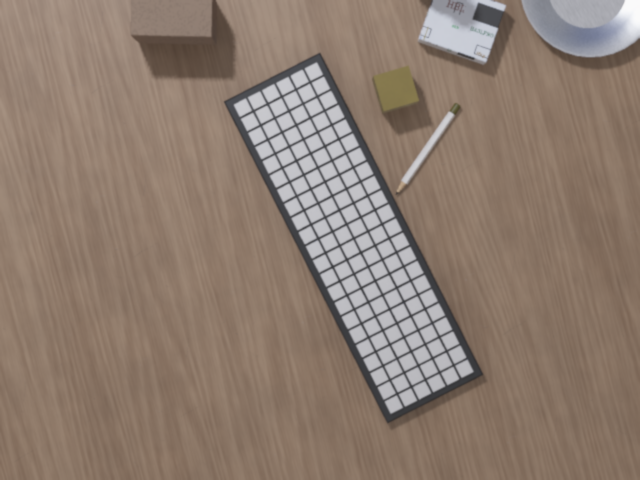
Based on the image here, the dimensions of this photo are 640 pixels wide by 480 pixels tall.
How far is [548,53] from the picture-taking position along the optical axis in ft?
5.553

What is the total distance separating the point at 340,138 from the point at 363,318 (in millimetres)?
217

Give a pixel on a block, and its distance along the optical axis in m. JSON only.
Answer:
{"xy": [395, 89], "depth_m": 1.650}

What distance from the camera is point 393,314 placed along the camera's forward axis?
1.684m

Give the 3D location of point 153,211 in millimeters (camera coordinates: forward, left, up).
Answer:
(1696, 201, 34)

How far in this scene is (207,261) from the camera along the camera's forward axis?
5.568 feet

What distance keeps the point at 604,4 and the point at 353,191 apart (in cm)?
37.7

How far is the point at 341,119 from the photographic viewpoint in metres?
1.680

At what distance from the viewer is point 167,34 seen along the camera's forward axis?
5.302ft

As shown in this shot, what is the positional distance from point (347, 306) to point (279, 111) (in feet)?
0.810

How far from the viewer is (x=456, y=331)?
5.528 ft

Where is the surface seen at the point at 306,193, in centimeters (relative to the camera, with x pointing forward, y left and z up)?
(167.9, 1.6, 5.6)

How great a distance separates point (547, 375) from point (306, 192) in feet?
1.203

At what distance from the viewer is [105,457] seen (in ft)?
5.583

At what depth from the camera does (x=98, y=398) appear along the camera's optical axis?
5.578ft

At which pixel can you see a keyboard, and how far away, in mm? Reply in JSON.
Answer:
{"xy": [353, 237], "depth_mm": 1683}
